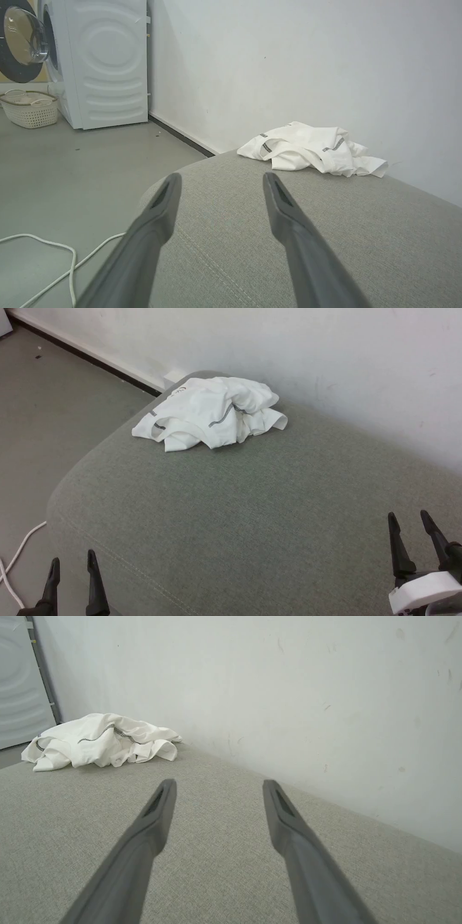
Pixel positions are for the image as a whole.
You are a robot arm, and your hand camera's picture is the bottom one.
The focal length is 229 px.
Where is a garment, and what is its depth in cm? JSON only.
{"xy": [100, 741], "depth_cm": 40.4}
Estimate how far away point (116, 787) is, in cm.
36.2
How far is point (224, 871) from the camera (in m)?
0.234
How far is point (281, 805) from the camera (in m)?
0.093
